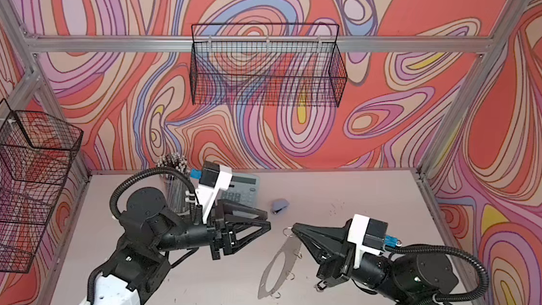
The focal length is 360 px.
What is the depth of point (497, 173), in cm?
92.7
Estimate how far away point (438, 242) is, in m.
1.068
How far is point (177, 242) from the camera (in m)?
0.575
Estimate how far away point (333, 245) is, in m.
0.542
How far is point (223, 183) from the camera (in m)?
0.548
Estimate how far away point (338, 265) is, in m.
0.561
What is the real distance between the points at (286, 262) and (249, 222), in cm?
13.1
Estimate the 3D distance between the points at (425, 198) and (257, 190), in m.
0.573
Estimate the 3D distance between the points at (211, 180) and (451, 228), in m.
0.948
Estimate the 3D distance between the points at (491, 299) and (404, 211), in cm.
33.4
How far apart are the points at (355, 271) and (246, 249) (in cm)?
17.5
